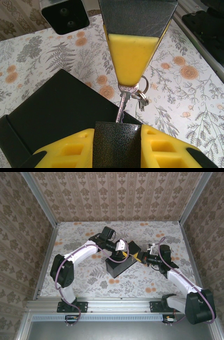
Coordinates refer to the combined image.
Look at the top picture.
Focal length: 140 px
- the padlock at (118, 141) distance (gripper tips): 11 millimetres
